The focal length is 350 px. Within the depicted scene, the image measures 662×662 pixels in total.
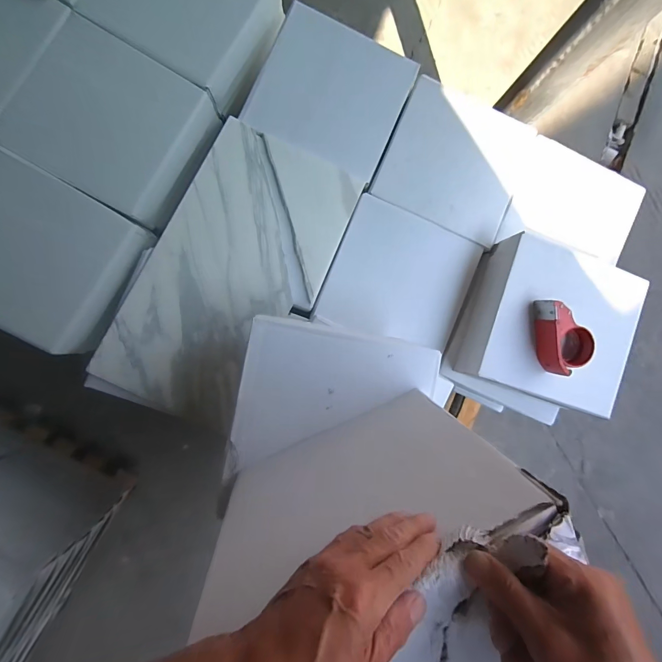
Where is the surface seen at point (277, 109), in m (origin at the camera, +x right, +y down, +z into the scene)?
(-0.114, -0.487, 0.741)

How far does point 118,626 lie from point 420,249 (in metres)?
1.595

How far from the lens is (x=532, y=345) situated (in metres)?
0.697

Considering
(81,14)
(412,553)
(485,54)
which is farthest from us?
(485,54)

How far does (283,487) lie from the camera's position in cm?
55.1

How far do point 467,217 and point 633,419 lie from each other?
1.338m

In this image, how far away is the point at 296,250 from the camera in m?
0.754

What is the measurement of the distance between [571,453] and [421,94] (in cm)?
147.8

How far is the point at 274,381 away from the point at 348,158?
20.92 inches

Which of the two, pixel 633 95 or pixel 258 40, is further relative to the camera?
pixel 633 95

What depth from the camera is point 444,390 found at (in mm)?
682

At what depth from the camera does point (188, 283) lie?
0.731 m

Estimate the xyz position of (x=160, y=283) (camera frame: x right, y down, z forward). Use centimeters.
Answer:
(-34.6, -10.1, 72.4)

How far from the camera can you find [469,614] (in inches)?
10.10

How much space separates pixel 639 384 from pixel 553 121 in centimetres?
119.9

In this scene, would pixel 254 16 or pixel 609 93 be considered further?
pixel 609 93

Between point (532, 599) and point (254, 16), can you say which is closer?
point (532, 599)

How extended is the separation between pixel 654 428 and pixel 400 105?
1678mm

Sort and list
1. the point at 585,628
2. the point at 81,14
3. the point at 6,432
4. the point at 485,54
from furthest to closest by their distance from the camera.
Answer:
the point at 485,54, the point at 6,432, the point at 81,14, the point at 585,628

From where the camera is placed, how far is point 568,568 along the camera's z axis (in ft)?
0.712

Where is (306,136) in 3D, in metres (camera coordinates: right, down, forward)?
(-0.052, -0.431, 0.745)

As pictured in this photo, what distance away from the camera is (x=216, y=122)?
31.72 inches

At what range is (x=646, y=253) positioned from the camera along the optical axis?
1.416 m
